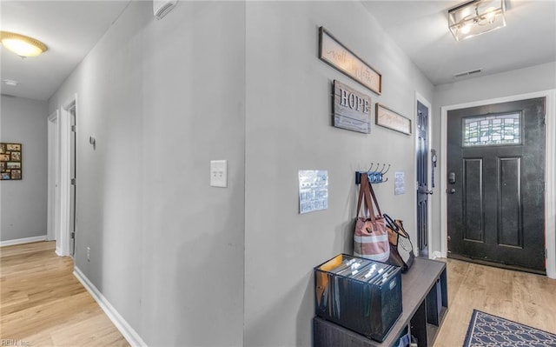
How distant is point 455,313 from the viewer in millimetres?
2182

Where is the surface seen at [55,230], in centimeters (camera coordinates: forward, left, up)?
(415, 349, -90)

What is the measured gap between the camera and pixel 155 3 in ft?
5.05

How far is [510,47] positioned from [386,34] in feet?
4.42

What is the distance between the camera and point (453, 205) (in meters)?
3.52

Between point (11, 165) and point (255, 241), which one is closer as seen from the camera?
point (255, 241)

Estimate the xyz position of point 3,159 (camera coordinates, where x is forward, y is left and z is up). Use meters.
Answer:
(4.07, 4.21, 0.21)

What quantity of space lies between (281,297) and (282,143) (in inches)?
27.8

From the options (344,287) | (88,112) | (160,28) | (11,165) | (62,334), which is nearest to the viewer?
(344,287)

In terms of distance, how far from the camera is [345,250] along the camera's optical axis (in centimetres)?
170

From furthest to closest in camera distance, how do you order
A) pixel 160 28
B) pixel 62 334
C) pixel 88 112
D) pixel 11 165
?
1. pixel 11 165
2. pixel 88 112
3. pixel 62 334
4. pixel 160 28

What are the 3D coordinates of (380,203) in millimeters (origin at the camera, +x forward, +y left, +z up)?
(2109, -812, -242)

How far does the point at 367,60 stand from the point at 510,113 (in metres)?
2.43

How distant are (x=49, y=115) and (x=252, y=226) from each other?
4.88 meters

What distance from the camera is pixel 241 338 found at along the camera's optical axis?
107cm

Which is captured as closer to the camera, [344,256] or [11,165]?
[344,256]

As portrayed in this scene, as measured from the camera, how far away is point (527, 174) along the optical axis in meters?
3.04

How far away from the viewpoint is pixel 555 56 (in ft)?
9.04

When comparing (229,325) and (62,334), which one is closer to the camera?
(229,325)

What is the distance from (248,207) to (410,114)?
2365 millimetres

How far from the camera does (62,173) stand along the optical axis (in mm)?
3447

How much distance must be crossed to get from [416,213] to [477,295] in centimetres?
89

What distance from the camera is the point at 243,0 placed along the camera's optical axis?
107cm
